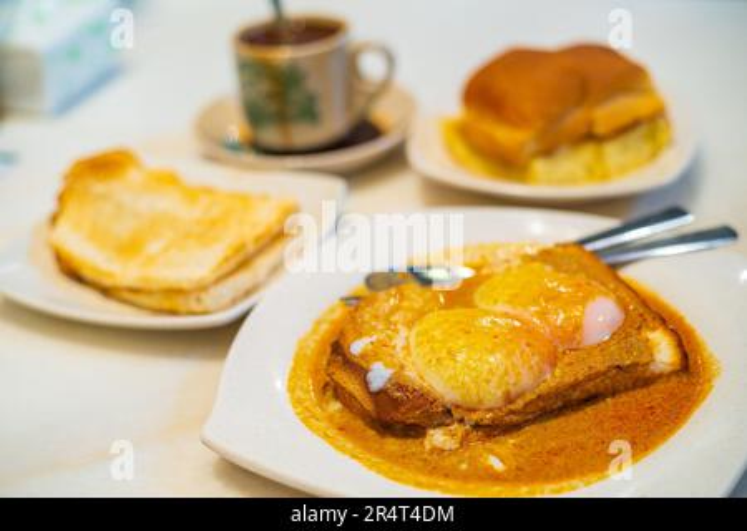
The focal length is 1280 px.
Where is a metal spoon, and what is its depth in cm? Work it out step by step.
Pixel: (598, 241)
Opposite edges: (346, 297), (731, 228)
Size in pixels = sqrt((731 - 346)**2 + (297 - 228)**2) = 391 px
True size ~ 18.9 cm
Distance from the camera = focal length * true size / size in pixels = 1280 * 18.9 / 391 = 61.9 cm
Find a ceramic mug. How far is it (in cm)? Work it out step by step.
Pixel: (304, 82)
Opposite edges: (241, 90), (392, 70)
Size in pixels = sqrt((392 - 241)**2 + (90 - 70)**2) = 152 px
True size ~ 9.2 cm
Distance from the camera = focal length * true size / size in pixels = 1280 * 9.2 / 152 = 77.5 cm
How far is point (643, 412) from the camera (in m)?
0.533
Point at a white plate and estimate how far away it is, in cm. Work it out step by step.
Pixel: (626, 185)
Opposite edges: (414, 165), (689, 165)
Size in pixels = 689 - 414 = 275 px
True size ~ 15.5 cm
Distance from the camera = focal length * true size / size in pixels = 1280 * 15.5 / 275 = 72.1 cm
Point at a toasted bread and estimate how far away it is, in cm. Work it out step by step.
Pixel: (550, 394)
Opposite edges: (327, 367), (676, 334)
Size in pixels = sqrt((676 - 327)**2 + (367 - 334)**2) = 351 px
True size ~ 14.9 cm
Distance from the camera = focal length * true size / size in pixels = 1280 * 14.9 / 351 = 54.3 cm
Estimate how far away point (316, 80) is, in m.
0.762
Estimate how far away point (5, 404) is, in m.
0.600
